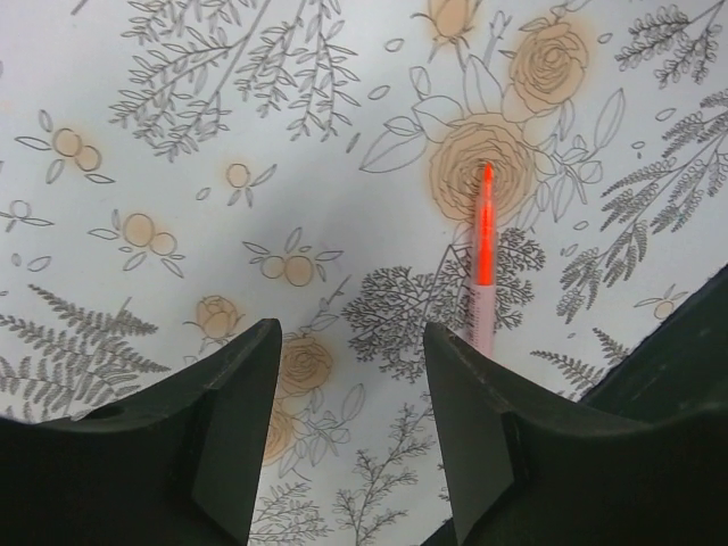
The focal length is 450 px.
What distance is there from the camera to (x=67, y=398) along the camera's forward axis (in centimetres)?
18.9

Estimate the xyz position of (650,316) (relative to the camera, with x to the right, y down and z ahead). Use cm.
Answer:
(12.7, 1.7, 19.1)

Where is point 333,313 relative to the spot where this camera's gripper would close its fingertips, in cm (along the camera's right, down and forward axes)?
(-0.7, -0.3, 3.2)

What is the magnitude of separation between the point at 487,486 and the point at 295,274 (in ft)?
0.369

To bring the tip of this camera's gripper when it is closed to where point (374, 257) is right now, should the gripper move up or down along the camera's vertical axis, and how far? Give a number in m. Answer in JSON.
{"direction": "up", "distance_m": 0.026}

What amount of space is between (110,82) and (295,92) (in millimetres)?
61

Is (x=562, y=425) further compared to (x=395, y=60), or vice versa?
(x=395, y=60)

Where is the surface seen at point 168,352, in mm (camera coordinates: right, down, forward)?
(-77, 31, 184)

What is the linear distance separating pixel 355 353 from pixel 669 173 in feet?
0.463

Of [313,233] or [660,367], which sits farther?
[660,367]

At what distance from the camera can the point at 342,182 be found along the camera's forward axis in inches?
6.40

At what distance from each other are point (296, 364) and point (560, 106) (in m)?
0.142

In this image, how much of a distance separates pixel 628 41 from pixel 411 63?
0.075 meters

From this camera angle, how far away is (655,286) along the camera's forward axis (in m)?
0.185

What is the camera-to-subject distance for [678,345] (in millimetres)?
197

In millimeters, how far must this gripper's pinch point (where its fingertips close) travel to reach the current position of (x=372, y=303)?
34

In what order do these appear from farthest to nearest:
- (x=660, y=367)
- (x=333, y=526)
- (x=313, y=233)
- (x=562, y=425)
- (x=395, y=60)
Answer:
(x=333, y=526) > (x=660, y=367) > (x=313, y=233) > (x=395, y=60) > (x=562, y=425)

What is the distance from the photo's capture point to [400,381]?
0.195 m

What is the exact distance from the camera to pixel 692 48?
0.153 metres

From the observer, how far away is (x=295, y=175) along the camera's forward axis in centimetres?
16.1

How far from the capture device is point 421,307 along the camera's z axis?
183 millimetres

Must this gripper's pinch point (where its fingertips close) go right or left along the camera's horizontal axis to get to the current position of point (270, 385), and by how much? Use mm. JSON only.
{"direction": "left", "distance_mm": 24}

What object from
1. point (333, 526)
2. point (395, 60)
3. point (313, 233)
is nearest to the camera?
point (395, 60)

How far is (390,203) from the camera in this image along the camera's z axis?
0.546 feet

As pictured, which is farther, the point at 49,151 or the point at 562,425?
the point at 49,151

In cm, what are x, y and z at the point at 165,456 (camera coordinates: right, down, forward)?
(-2.7, 2.5, 6.2)
